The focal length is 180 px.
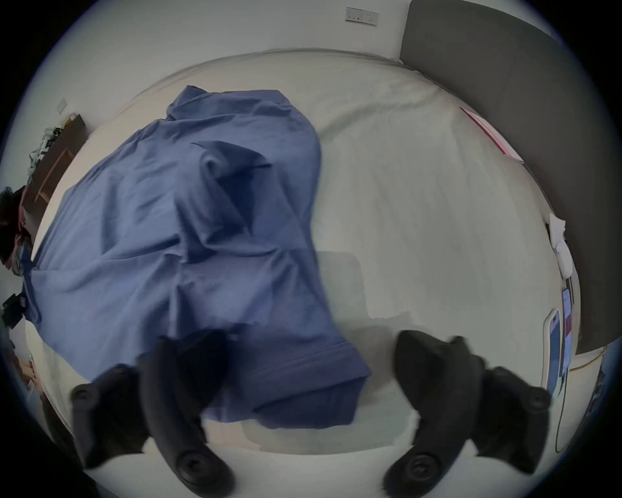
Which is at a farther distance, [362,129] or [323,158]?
[362,129]

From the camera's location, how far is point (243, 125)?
0.158 metres

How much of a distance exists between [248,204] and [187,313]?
77 millimetres

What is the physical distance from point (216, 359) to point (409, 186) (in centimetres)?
18.5

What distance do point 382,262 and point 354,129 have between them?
15.7 centimetres

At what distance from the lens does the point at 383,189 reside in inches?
5.54

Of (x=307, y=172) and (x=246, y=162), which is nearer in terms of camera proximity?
(x=246, y=162)

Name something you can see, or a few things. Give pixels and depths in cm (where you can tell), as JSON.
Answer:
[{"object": "dark headboard", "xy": [505, 119]}, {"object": "shirt", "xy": [185, 236], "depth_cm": 8.7}, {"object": "phone", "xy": [555, 350]}]

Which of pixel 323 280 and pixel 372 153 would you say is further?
pixel 372 153

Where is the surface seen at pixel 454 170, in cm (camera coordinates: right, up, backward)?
(17.1, 9.5, -16.3)

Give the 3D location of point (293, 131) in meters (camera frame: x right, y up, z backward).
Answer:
(-0.018, 0.122, -0.164)

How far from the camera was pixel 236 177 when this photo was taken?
0.345 ft

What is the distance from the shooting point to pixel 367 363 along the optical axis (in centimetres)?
9.2

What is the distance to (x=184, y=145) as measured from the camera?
0.158 meters

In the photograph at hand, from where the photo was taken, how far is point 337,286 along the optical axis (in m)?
0.109

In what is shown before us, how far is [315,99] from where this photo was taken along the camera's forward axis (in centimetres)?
21.3

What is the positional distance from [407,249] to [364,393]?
97mm

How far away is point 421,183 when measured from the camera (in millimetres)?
148
